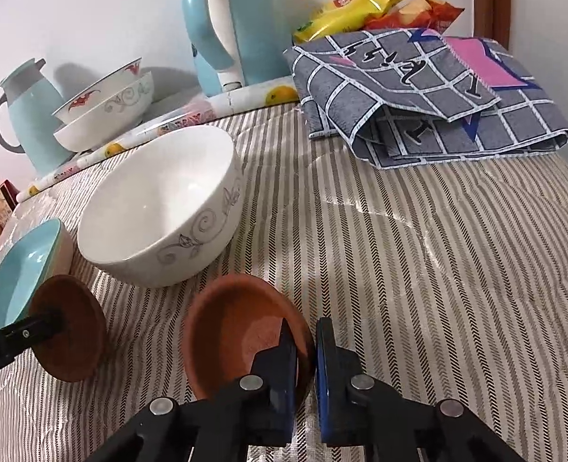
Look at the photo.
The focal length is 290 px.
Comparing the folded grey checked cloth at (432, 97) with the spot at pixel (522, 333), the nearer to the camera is the spot at pixel (522, 333).
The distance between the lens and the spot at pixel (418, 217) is 7.0 inches.
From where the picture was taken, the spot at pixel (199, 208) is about 5.4 inches away.
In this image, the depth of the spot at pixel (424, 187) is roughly 7.6 inches.
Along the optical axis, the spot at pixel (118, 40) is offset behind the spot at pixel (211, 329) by 10.9 inches.
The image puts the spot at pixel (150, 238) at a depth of 8.1 inches.
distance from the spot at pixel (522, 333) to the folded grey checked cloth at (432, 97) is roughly 8.3 inches
